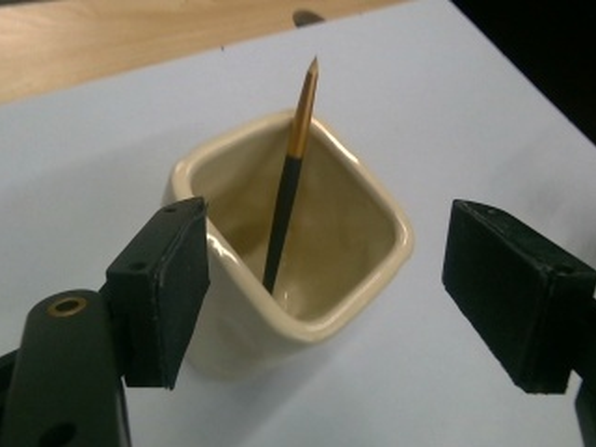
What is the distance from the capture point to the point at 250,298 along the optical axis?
0.13m

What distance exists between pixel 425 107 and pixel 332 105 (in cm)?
12.0

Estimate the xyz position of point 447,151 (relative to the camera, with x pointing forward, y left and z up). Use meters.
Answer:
(0.405, -0.149, 0.071)

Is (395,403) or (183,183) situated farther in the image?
(395,403)

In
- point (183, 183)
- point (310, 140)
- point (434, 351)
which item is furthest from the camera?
point (434, 351)

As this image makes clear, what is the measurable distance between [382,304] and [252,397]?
11.3cm

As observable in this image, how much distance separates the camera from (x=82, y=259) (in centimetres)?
21.7

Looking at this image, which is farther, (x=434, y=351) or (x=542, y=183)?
(x=542, y=183)

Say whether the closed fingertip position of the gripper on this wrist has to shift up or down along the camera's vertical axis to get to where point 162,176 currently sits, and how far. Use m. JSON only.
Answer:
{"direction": "up", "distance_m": 0.033}

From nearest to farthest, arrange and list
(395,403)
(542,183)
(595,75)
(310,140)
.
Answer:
1. (310,140)
2. (395,403)
3. (542,183)
4. (595,75)

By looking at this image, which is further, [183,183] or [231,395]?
[231,395]

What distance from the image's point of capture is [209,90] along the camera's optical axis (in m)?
0.32

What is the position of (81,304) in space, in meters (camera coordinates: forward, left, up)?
(0.070, 0.039, -0.014)

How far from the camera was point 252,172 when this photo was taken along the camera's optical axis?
186 mm

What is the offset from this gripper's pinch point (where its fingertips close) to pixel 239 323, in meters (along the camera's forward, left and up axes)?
(0.026, 0.027, -0.032)

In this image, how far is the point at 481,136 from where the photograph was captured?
0.44m

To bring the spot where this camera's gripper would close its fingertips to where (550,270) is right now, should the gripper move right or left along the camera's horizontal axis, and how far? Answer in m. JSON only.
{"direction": "right", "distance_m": 0.038}

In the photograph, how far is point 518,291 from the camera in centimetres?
8.0

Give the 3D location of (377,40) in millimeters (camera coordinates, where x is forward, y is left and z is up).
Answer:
(453, -88, 205)

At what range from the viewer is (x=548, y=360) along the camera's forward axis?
0.08m

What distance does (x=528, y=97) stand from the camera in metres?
0.53

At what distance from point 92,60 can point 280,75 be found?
153mm

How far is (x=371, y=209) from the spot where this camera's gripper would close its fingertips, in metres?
0.07

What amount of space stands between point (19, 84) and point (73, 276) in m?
0.16

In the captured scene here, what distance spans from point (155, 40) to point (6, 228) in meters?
0.22

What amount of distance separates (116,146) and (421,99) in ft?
1.03

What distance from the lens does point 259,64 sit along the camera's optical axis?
35.4 cm
